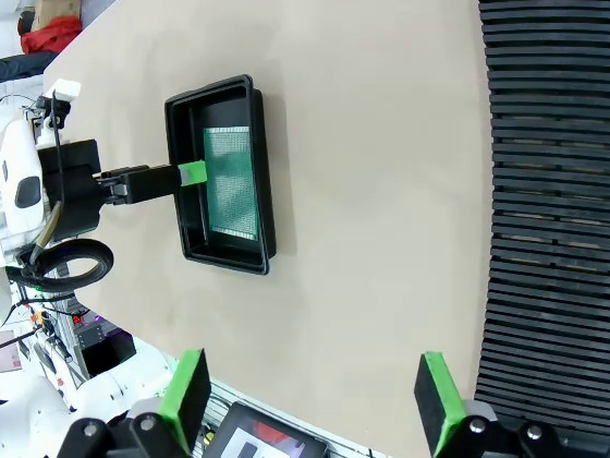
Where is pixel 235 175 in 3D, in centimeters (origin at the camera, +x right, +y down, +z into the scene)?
(-7.4, -5.8, 41.0)

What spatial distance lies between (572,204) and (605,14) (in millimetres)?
125

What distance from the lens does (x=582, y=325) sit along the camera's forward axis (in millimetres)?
210

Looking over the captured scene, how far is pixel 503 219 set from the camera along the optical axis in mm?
235

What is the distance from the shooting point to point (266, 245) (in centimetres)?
37.0

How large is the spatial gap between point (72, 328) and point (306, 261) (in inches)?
72.62

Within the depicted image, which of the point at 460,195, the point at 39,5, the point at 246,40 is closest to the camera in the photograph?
the point at 460,195

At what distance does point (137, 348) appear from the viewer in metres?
0.96

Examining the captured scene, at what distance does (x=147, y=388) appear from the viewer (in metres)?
0.85

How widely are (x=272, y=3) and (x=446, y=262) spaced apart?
0.927 feet

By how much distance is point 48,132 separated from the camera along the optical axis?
1.007ft

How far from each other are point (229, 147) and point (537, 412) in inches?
15.12

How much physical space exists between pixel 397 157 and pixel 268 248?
0.496 feet

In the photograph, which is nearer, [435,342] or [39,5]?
[435,342]

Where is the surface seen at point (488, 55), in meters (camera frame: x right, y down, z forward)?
(0.117, -0.113, 0.214)

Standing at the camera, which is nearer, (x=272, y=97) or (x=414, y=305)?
(x=414, y=305)

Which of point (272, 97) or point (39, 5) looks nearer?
point (272, 97)

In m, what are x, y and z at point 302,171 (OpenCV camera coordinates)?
(-0.003, -0.053, 0.357)

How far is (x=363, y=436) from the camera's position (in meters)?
0.39

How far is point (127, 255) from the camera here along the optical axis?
622 millimetres

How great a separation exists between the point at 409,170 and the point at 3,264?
0.36 m

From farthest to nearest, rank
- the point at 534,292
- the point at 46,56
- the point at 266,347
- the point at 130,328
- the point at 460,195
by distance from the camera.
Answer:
the point at 46,56
the point at 130,328
the point at 266,347
the point at 460,195
the point at 534,292

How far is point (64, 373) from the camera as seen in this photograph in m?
1.71
